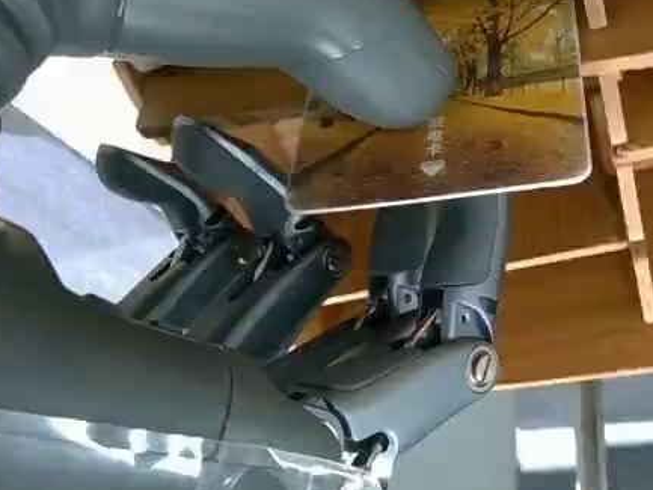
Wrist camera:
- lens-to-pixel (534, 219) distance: 175 millimetres.
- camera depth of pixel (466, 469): 1003 millimetres.
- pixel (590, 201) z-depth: 165 millimetres.
